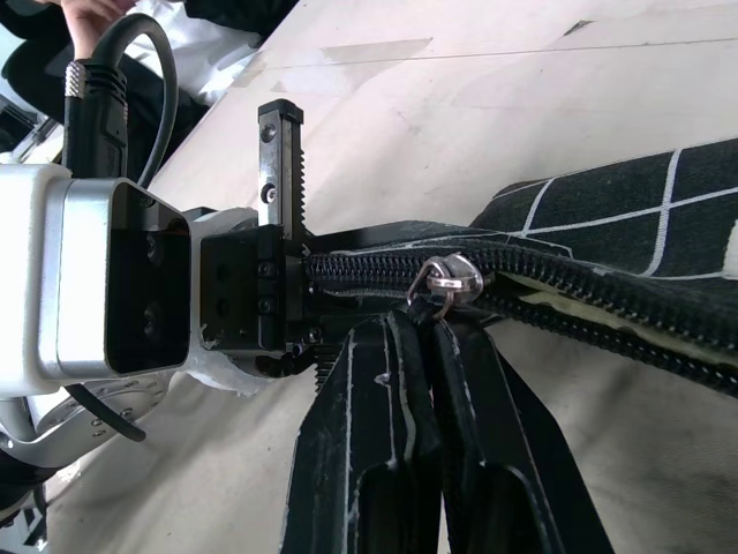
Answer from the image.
Q1. In terms of distance to the camera, which is greater: point (461, 23) or point (712, 203)?
A1. point (461, 23)

Q2. In terms of distance to the camera, which is greater: point (602, 239) or point (684, 500)?
A2. point (602, 239)

Q3. In terms of distance to the camera, which is greater: point (451, 334) or point (262, 216)?
A3. point (262, 216)

Q4. Work out how far point (343, 89) is from the camera's viewpoint.
A4. roughly 0.353 m

